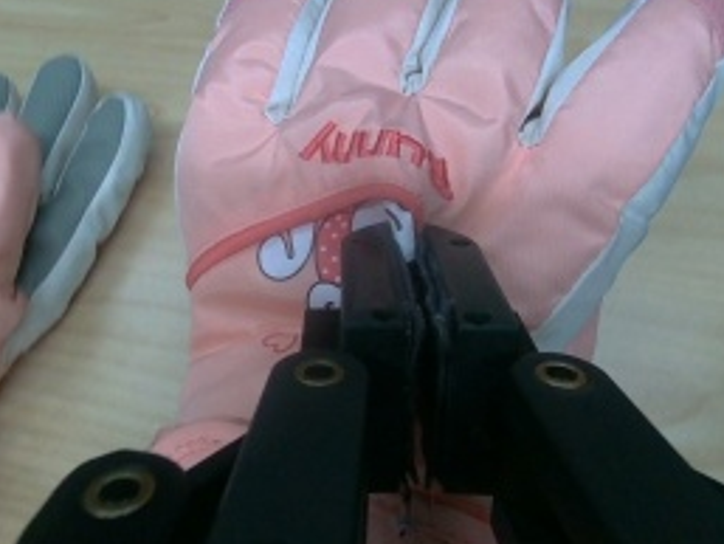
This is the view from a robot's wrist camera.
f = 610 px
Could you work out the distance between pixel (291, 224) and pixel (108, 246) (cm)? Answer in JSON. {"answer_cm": 14.5}
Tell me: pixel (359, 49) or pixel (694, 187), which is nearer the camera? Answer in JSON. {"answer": "pixel (359, 49)"}
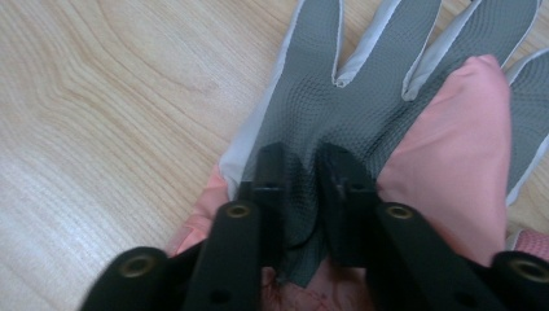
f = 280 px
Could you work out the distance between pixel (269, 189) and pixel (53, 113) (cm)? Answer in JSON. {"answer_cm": 11.2}
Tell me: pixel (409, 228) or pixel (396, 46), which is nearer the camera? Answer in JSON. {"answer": "pixel (409, 228)"}
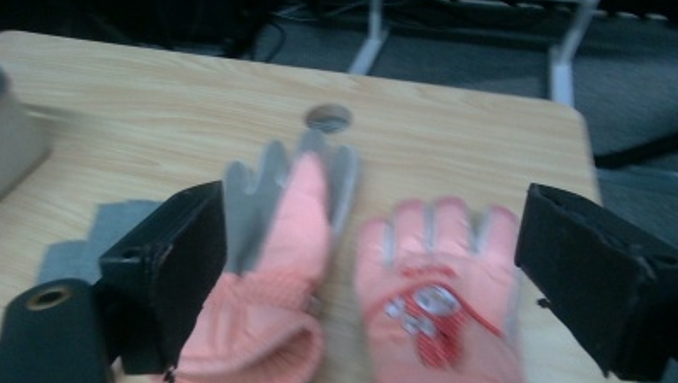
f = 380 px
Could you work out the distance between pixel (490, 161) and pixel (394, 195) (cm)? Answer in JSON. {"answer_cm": 9.9}
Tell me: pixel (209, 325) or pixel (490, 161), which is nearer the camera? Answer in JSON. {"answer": "pixel (209, 325)"}
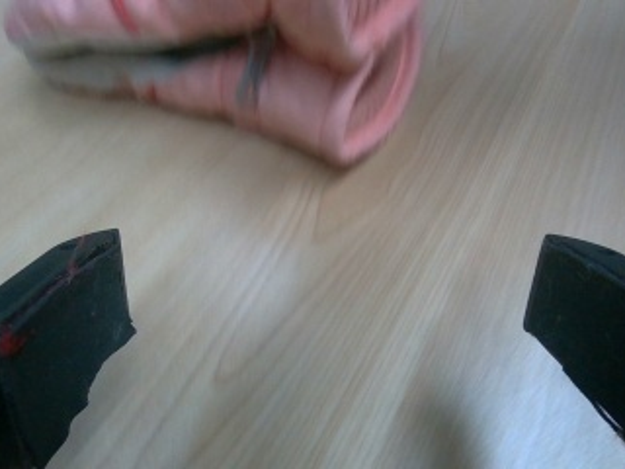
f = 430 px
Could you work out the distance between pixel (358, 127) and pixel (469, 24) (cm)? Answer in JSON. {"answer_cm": 12.6}
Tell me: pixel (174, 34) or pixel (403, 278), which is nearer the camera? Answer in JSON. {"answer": "pixel (403, 278)"}
